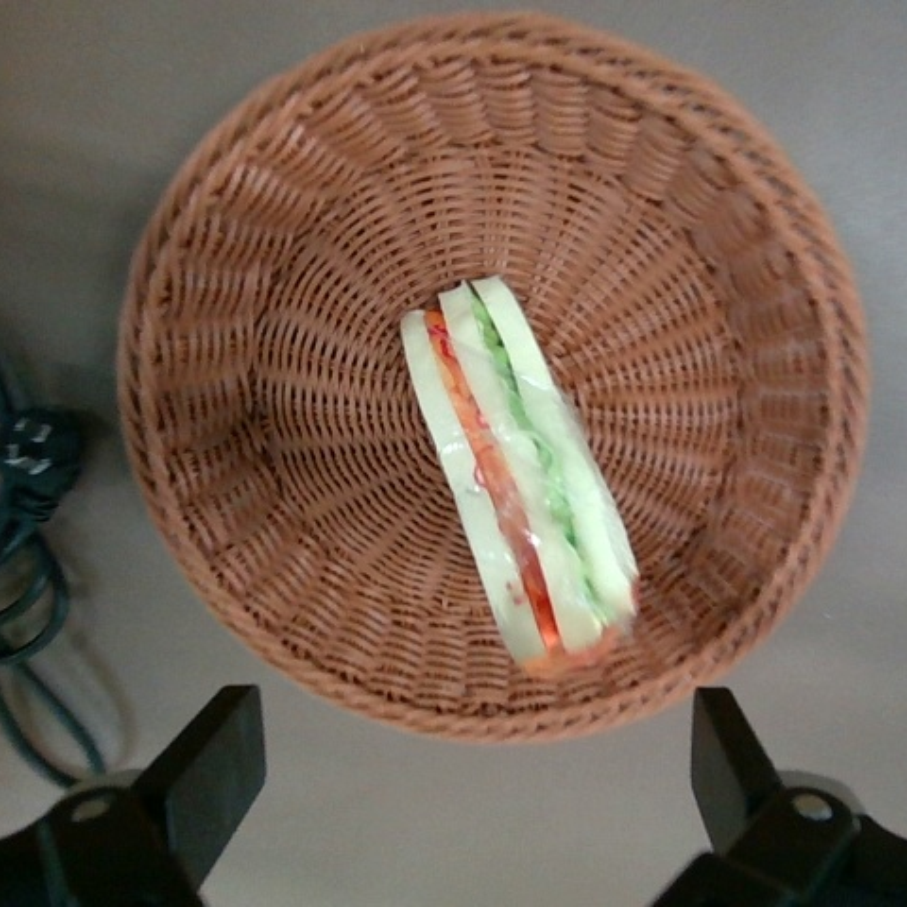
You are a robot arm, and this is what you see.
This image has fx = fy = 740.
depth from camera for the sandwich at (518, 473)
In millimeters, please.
261 millimeters
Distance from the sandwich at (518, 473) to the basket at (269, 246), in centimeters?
14.5 centimeters
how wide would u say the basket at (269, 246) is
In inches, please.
11.3 inches
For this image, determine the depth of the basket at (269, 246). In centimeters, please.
30.2 centimeters
